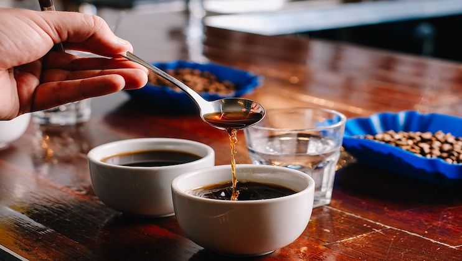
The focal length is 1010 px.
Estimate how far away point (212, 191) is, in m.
0.763
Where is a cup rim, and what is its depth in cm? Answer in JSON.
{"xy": [246, 201], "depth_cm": 70.5}
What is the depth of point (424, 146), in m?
0.889
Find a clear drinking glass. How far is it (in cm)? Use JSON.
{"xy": [300, 143], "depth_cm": 84.4}
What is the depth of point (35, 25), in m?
0.811
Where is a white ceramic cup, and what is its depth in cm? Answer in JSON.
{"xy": [244, 215], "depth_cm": 70.7}
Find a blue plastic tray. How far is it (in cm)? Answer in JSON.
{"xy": [183, 99], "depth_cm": 110.8}
